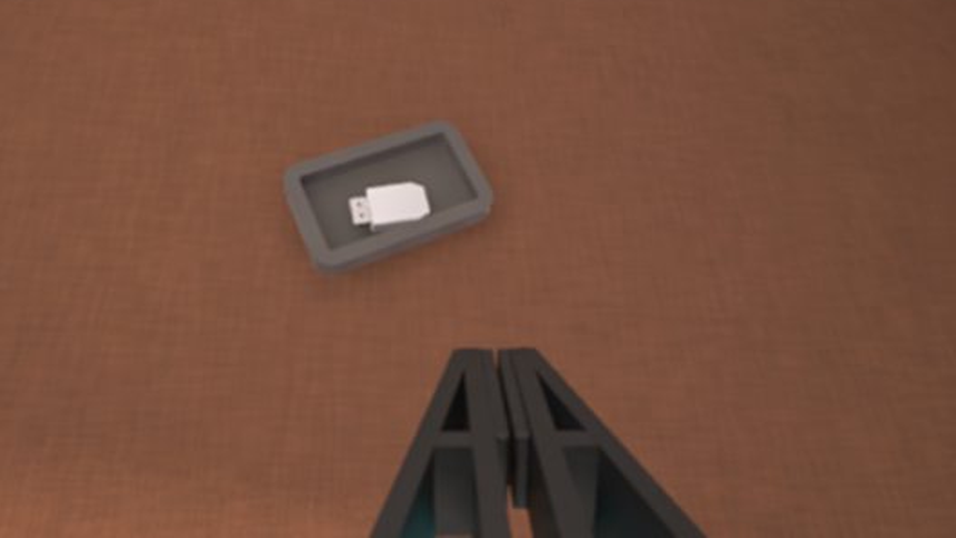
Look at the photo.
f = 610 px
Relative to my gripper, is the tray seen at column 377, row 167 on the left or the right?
left
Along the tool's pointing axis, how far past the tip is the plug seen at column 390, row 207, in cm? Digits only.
18.5
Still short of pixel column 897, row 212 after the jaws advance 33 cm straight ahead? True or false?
false
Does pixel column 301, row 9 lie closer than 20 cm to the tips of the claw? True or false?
false
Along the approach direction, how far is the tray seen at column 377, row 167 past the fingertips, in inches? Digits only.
8.4
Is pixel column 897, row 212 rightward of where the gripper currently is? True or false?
true
